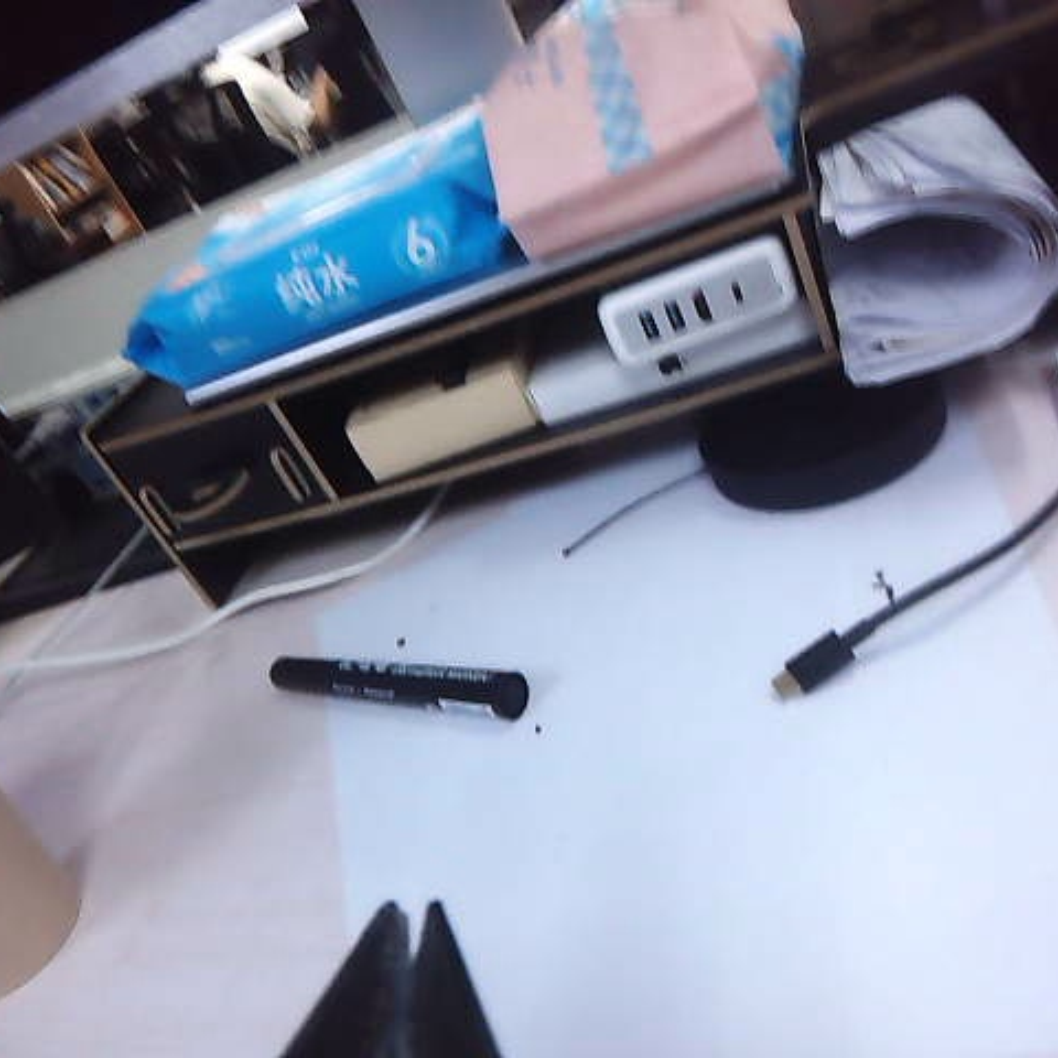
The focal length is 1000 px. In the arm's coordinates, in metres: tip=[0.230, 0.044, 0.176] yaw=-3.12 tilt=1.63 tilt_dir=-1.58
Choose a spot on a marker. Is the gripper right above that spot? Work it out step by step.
Marker: pixel (402, 691)
Going straight down, the gripper lands: below the picture
Gap right in the picture ≈ -0.104 m
Gap up in the picture ≈ 0.248 m
Picture right, in the arm's axes = (cos(yaw), sin(yaw)) = (cos(-3.12), sin(-3.12)) = (-1.000, -0.022)
Picture up, in the arm's axes = (-sin(yaw), cos(yaw)) = (0.022, -1.000)
Move = gap right * picture right + gap up * picture up = -0.104 * (-1.000, -0.022) + 0.248 * (0.022, -1.000) = (0.109, -0.246) m
Target = tip + move = (0.230, 0.044) + (0.109, -0.246) = (0.339, -0.202) m
Length of the move = sqrt(0.109^2 + (-0.246)^2) = 0.269 m
Lined up (within 0.02 m)? 0.269 >= 0.02, so no
